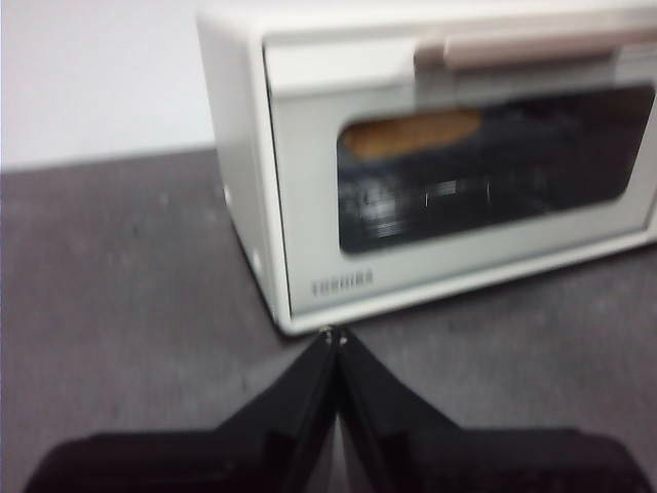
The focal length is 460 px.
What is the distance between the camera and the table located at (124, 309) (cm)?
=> Close to 36.1 centimetres.
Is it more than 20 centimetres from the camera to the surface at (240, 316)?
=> yes
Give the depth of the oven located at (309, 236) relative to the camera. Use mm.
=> About 261 millimetres.
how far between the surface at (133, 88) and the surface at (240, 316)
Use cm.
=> They're about 44.5 centimetres apart.
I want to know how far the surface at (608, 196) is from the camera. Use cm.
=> The camera is 33.4 centimetres from the surface at (608, 196).
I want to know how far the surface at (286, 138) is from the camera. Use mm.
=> 227 millimetres, roughly.
